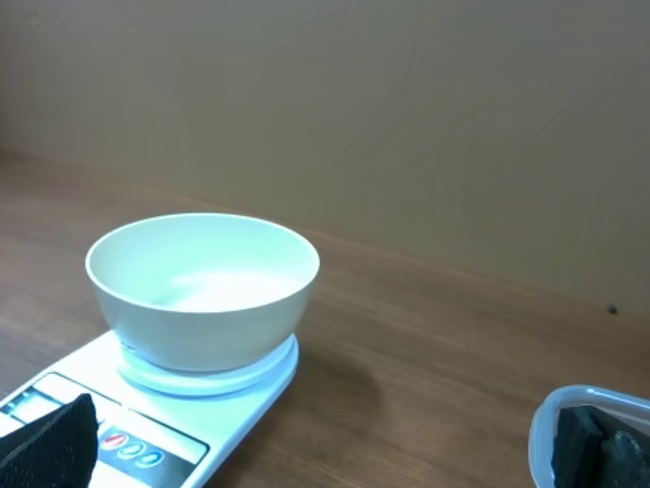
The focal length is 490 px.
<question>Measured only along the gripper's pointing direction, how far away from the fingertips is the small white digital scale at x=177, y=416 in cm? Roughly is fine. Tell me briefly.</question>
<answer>Approximately 17cm.</answer>
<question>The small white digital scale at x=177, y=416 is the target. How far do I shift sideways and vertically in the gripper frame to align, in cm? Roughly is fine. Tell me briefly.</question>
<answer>It's 10cm to the left and 16cm down.</answer>
